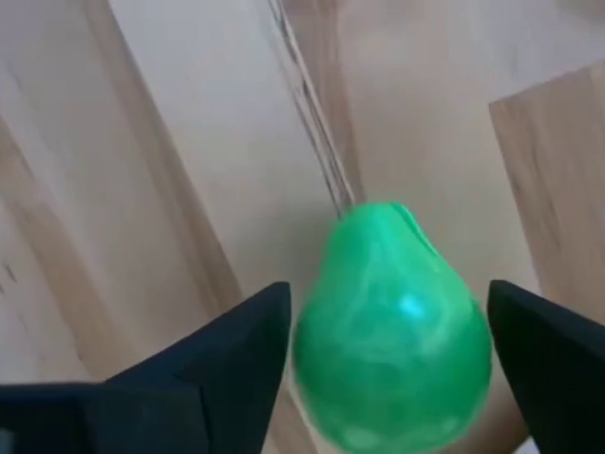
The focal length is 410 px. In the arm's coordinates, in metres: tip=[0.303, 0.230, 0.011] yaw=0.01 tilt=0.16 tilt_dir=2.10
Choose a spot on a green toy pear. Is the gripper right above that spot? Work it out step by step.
Green toy pear: pixel (393, 334)
Where the gripper would land: (391, 298)
Error right in the picture ≈ 0.000 m
Error up in the picture ≈ 0.002 m
Picture right, in the arm's axes = (cos(yaw), sin(yaw)) = (cos(0.01), sin(0.01)) = (1.000, 0.010)
Picture up, in the arm's axes = (-sin(yaw), cos(yaw)) = (-0.010, 1.000)
Move = error right × picture right + error up × picture up = 0.000 × (1.000, 0.010) + 0.002 × (-0.010, 1.000) = (0.000, 0.002) m
Target = tip + move = (0.303, 0.230) + (0.000, 0.002) = (0.303, 0.232) m
Distance to move = √(0.000² + 0.002²) = 0.002 m
Lined up (within 0.02 m)? 0.002 < 0.02, so yes
